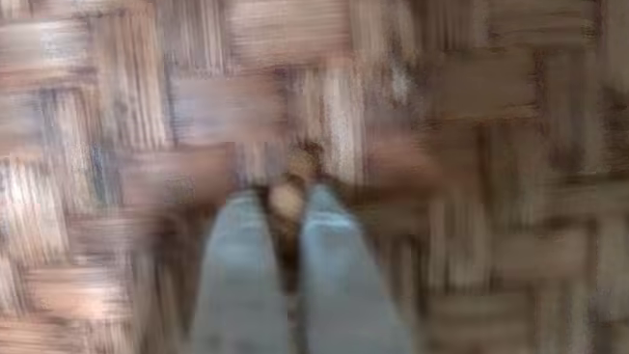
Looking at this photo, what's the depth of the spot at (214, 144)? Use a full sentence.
The spot at (214, 144) has a depth from the camera of 13.1cm.
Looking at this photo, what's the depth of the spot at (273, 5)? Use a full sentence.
The spot at (273, 5) has a depth from the camera of 12.5cm.
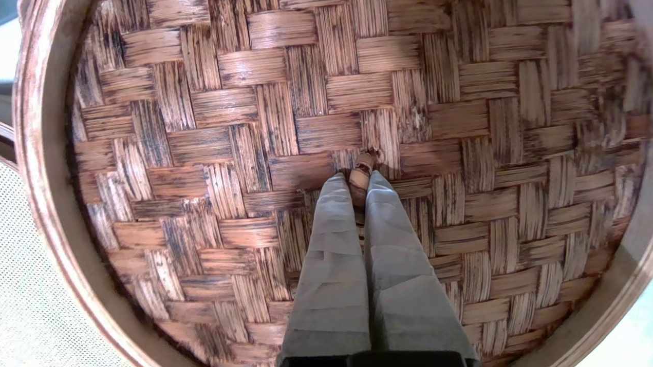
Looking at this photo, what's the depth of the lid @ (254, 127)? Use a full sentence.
The lid @ (254, 127) has a depth from the camera of 13.2cm.
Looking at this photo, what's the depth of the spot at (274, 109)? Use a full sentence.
The spot at (274, 109) has a depth from the camera of 13.0cm.
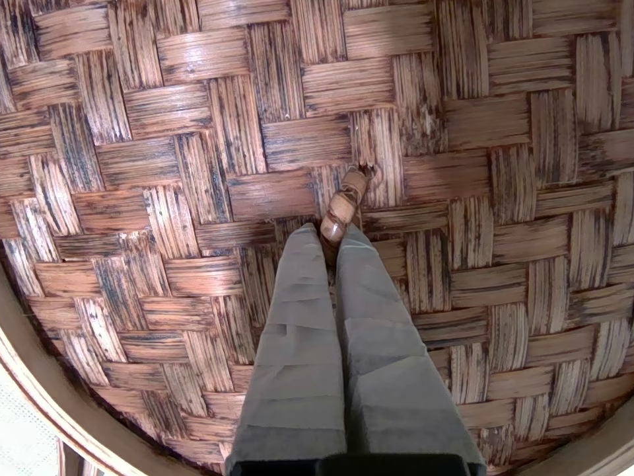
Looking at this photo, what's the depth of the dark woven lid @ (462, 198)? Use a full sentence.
The dark woven lid @ (462, 198) has a depth from the camera of 13.2cm.
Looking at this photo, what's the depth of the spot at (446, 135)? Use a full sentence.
The spot at (446, 135) has a depth from the camera of 12.4cm.
